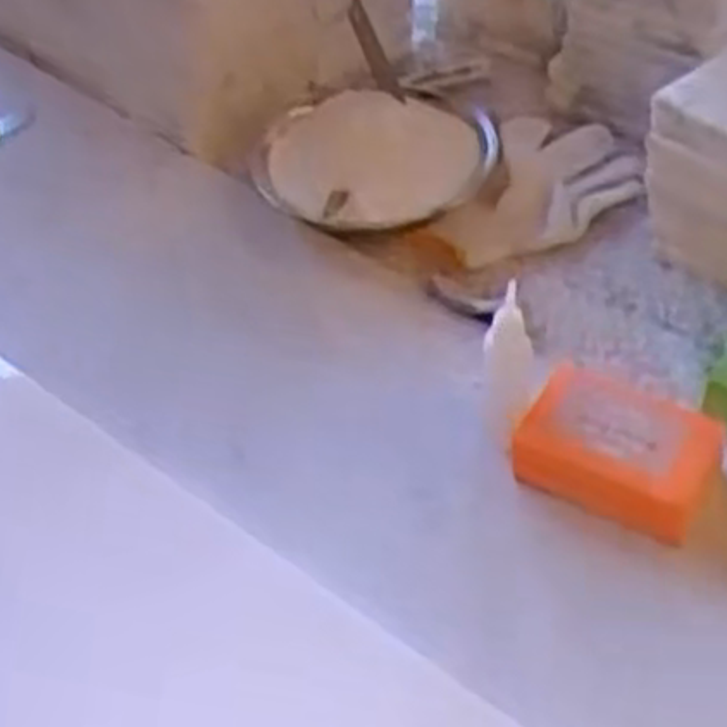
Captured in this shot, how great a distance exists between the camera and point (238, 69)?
2.990 ft

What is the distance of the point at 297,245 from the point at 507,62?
0.860ft

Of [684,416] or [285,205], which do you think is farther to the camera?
[285,205]

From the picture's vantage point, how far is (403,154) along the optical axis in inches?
33.49

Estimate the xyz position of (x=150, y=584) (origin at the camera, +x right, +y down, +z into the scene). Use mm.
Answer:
(-102, 106, 646)

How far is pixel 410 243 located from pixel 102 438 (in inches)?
9.24

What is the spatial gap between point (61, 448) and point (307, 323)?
164mm

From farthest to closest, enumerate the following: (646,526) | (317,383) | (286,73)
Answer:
(286,73)
(317,383)
(646,526)

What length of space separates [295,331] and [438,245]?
115mm

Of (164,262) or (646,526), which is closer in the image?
(646,526)

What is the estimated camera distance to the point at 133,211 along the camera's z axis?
875 millimetres

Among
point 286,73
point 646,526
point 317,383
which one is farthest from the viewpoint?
point 286,73

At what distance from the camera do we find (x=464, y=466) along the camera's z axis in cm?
70.1

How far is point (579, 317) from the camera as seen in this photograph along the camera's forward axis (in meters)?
0.79

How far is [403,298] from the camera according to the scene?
79.5 cm

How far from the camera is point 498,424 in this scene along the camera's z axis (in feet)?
2.30

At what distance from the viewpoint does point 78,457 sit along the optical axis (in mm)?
694

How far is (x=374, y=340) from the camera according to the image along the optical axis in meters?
0.77

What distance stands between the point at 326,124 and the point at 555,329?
21.3 centimetres

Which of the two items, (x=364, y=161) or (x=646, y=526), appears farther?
(x=364, y=161)

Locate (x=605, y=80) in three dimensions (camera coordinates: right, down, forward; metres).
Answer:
(0.168, -0.197, 0.920)

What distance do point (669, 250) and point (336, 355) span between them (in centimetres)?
22.3

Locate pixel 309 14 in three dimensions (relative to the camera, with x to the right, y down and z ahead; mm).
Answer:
(-39, -250, 952)
